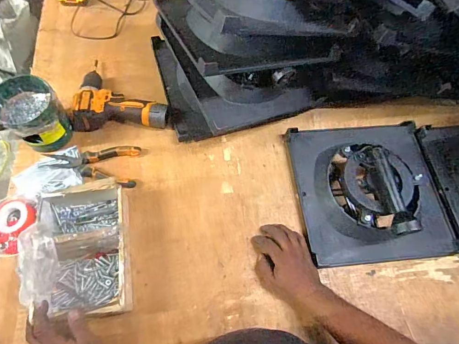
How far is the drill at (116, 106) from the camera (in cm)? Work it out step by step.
Opposite edges: (81, 83), (169, 127)
True span ≈ 22.5 cm
Span in the image = √((169 − 81)² + (127 − 83)²) = 98 px
Focal length ≈ 320 px
Distance from the camera = focal length × true span ÷ span in the image = 320 × 22.5 ÷ 98 = 73.5 cm
